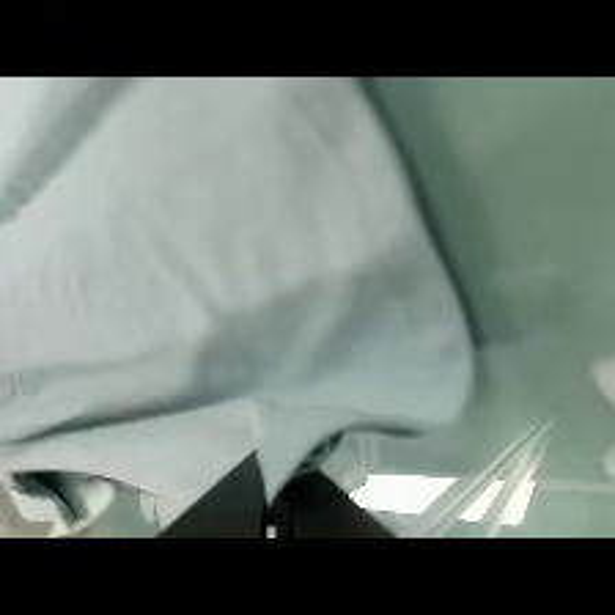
Depth order question: does the spot at pixel x=473, y=363 come after the spot at pixel x=610, y=407 going away from the camera?
(a) No
(b) Yes
Answer: b
What's the length of the vector from the spot at pixel x=473, y=363 to the spot at pixel x=591, y=292?
(a) 40 millimetres
(b) 12 millimetres
(c) 22 millimetres
Answer: a
how far between the spot at pixel x=558, y=495 and the spot at pixel x=223, y=127
(a) 146 millimetres
(b) 291 millimetres
Answer: a
What is the distance between the camera and the spot at pixel x=286, y=234?
(a) 793 millimetres
(b) 102 millimetres
(c) 203 millimetres
(d) 401 millimetres
Answer: c
what depth is the spot at pixel x=223, y=127 at
(a) 199 millimetres
(b) 331 millimetres
(c) 119 millimetres
Answer: a
For the spot at pixel x=558, y=495 and the spot at pixel x=591, y=292, which is farther from the camera?
(a) the spot at pixel x=558, y=495
(b) the spot at pixel x=591, y=292
Answer: a
What is the distance between the camera and the spot at pixel x=421, y=470?
(a) 207 millimetres
(b) 368 millimetres
Answer: a
What's the spatial distance between the spot at pixel x=421, y=470 and the spot at pixel x=286, y=234?
(a) 154 millimetres
(b) 89 millimetres
Answer: b
